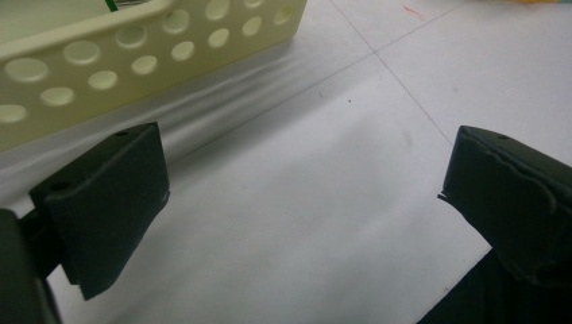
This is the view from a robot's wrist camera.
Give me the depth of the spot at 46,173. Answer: The camera is separated from the spot at 46,173 by 11.3 centimeters.
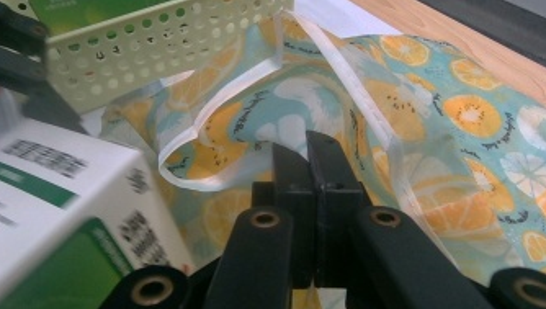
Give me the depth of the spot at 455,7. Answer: The camera is separated from the spot at 455,7 by 159.6 centimeters.
